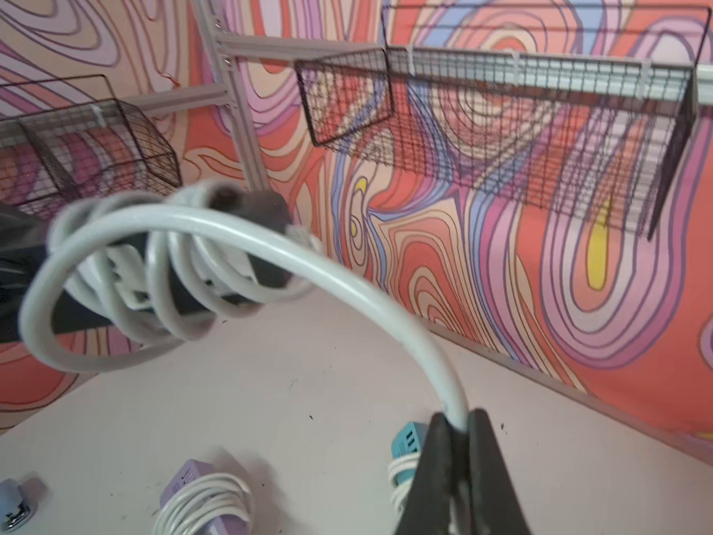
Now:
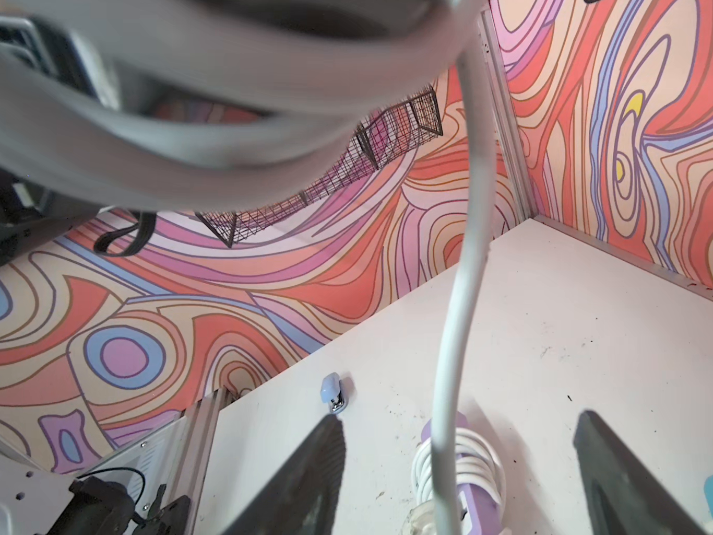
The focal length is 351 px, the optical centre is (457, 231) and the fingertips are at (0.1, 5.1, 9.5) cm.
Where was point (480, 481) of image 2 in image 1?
[231, 509]
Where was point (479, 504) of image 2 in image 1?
[229, 528]
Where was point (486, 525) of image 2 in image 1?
out of view
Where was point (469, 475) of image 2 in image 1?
[220, 509]
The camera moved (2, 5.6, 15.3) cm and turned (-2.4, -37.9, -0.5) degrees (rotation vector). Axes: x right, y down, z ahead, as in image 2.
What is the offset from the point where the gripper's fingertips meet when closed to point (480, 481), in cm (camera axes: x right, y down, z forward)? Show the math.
In image 1: (231, 509)
Lens distortion: small, but non-square pixels can throw off triangulation
Depth ≈ 31.1 cm
Right of the camera ≈ 2.1 cm
Down from the camera ≈ 20.6 cm
Offset = (right, down, depth) − fingertips = (2.1, 20.6, 31.1) − (0.1, 5.1, 9.5) = (2.0, 15.5, 21.6) cm
Between the fingers? no
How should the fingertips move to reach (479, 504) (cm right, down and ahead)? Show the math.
In image 1: (229, 528)
Lens distortion: small, but non-square pixels can throw off triangulation
Depth ≈ 29.6 cm
Right of the camera ≈ 1.9 cm
Down from the camera ≈ 21.5 cm
Offset = (right, down, depth) − fingertips = (1.9, 21.5, 29.6) − (0.1, 5.1, 9.5) = (1.8, 16.4, 20.1) cm
Between the fingers? no
